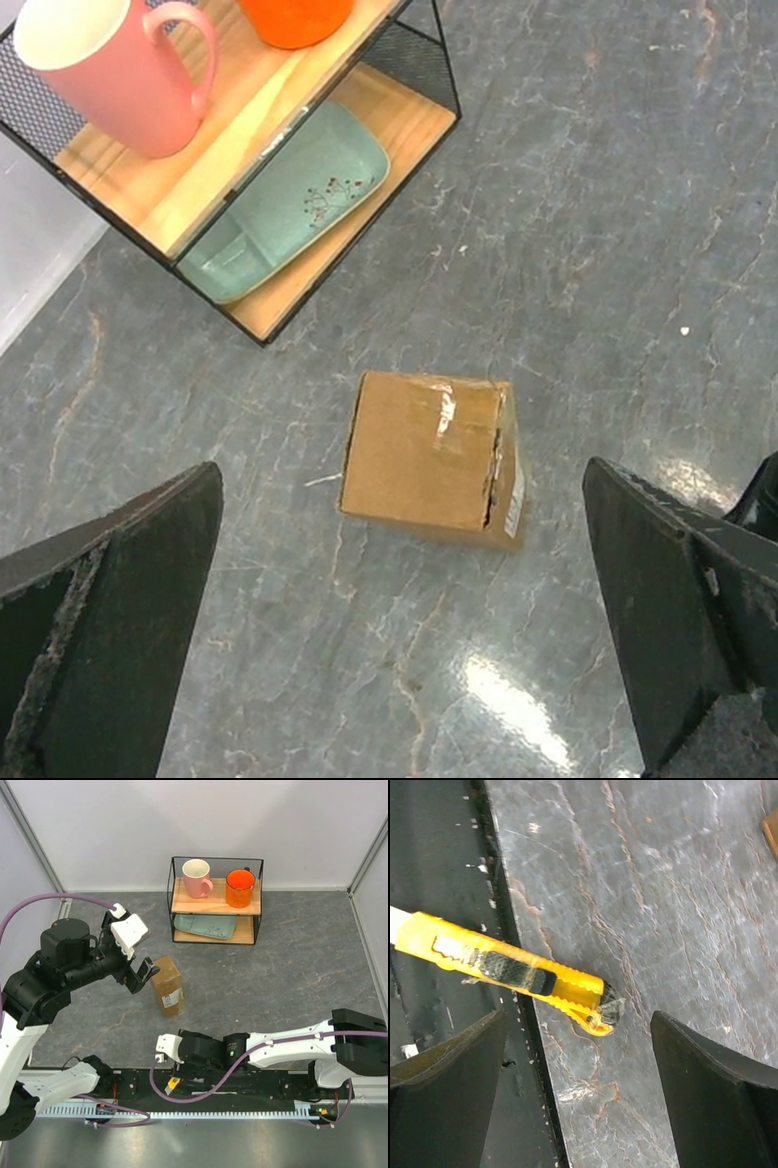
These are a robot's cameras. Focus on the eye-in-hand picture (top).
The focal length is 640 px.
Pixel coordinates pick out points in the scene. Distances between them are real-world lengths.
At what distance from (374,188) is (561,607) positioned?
1.275ft

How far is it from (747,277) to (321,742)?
0.503 metres

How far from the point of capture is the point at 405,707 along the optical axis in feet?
1.583

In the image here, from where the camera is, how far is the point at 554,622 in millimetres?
473

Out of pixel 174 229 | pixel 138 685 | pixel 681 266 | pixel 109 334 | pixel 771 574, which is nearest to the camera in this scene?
pixel 771 574

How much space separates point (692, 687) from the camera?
93 mm

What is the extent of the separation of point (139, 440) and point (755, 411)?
535 millimetres

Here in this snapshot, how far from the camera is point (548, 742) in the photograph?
1.478 feet

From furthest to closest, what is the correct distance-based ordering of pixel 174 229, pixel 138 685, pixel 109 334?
pixel 109 334 > pixel 174 229 > pixel 138 685

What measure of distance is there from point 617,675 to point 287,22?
52.4 cm

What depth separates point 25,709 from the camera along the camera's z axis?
3.14 inches

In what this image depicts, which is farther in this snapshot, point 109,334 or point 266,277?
point 109,334

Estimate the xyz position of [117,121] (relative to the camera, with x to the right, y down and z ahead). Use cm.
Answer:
(-18.2, -18.0, 43.0)

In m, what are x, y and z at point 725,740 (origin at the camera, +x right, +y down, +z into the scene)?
(0.046, 0.048, 0.085)

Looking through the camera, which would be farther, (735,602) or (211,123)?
(211,123)

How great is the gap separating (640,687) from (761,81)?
2.036 ft

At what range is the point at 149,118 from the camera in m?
0.439

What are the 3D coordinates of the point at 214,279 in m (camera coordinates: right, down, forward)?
(-0.164, -0.103, 0.605)

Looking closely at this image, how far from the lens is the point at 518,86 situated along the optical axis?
24.26 inches

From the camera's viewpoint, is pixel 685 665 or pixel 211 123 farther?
pixel 211 123

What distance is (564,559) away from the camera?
19.02 inches

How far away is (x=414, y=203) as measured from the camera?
608 mm

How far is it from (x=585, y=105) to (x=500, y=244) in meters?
0.163
